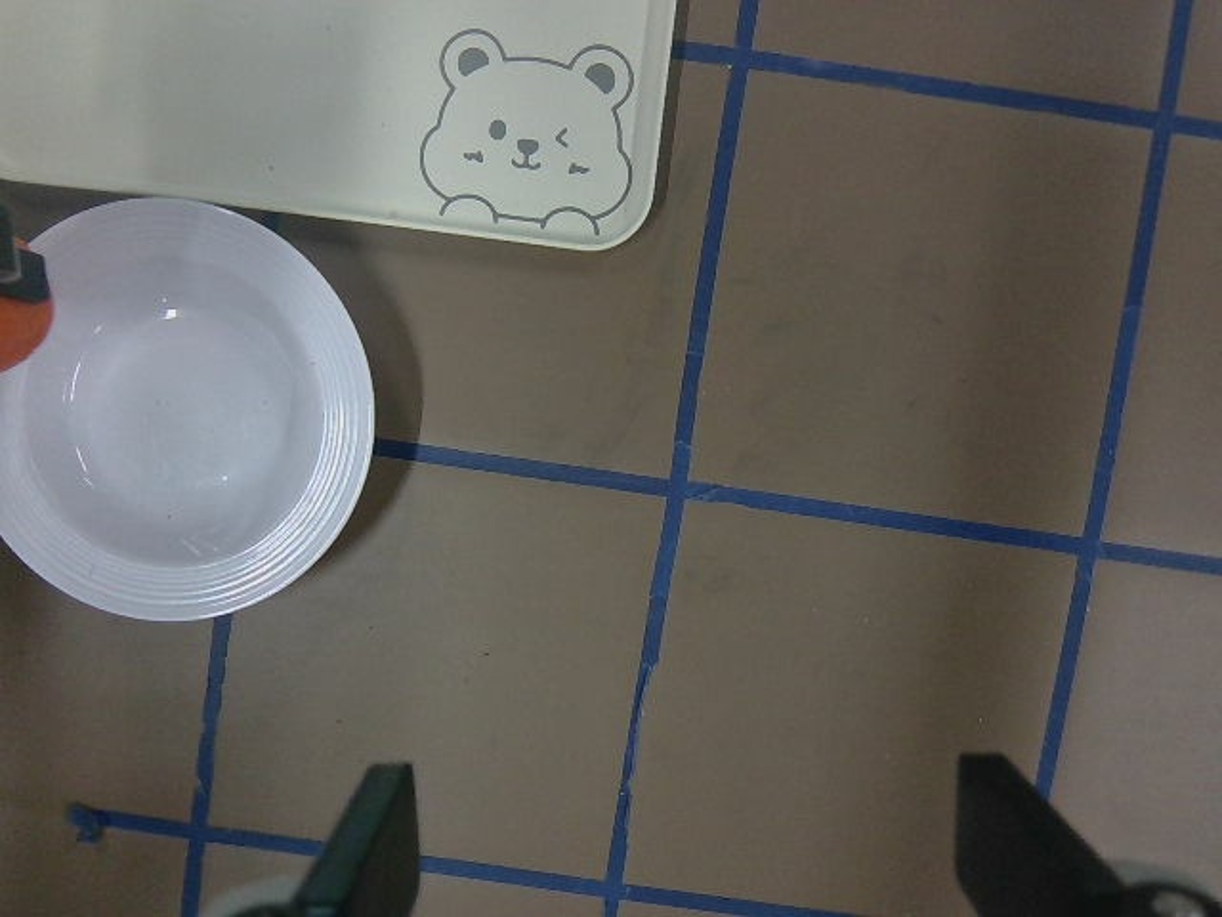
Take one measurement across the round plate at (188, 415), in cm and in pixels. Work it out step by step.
True size ≈ 22.3 cm
Edge pixels: (187, 201), (187, 618)
Size in the image = 618 - 201 = 417 px
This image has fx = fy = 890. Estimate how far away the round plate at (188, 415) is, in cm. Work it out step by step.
Distance = focal length * true size / size in the image = 890 * 22.3 / 417 = 47.6 cm
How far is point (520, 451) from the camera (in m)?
0.501
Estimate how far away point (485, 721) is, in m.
0.515
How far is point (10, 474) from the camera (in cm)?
47.5
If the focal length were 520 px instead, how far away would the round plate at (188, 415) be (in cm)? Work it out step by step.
Distance = focal length * true size / size in the image = 520 * 22.3 / 417 = 27.8 cm
